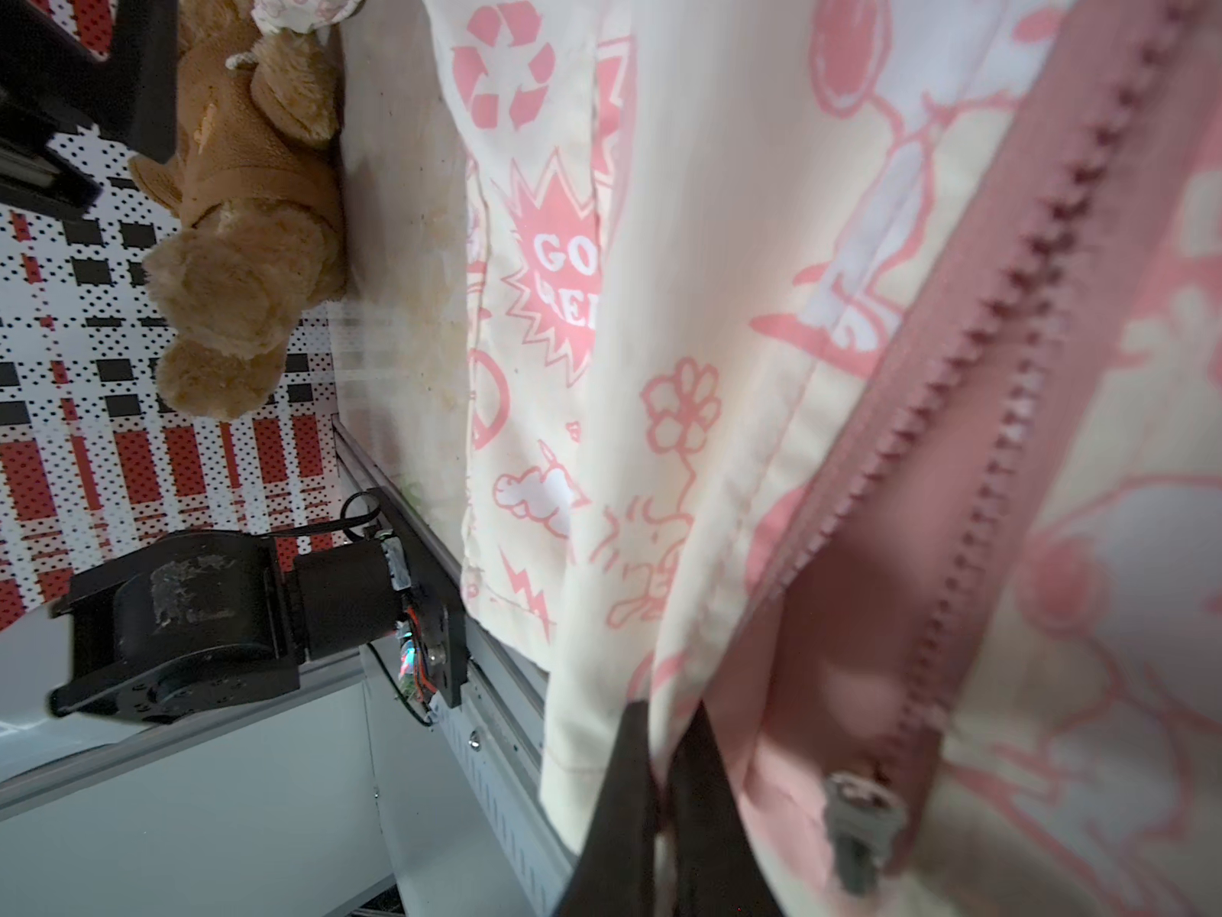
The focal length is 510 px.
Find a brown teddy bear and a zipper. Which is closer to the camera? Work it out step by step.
Brown teddy bear: pixel (250, 265), depth ≈ 31.4 cm
Zipper: pixel (1024, 319), depth ≈ 5.9 cm
Depths: 5.9 < 31.4
Closer: zipper
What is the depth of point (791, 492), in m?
0.075
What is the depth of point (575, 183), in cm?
12.4
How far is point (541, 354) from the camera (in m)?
0.146
